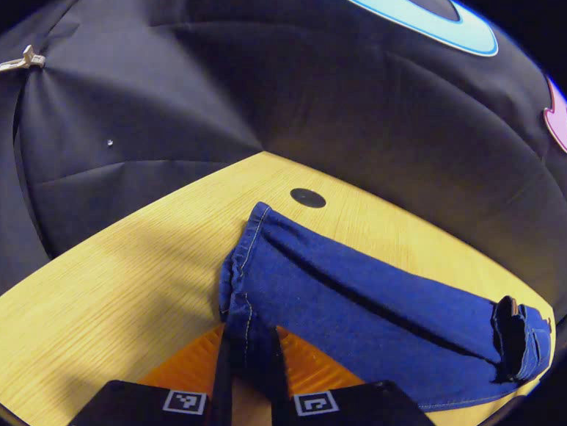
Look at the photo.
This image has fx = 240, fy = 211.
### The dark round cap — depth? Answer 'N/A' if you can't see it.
327 mm.

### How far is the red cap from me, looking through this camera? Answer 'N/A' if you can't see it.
N/A

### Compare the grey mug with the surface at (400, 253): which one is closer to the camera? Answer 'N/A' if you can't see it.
N/A

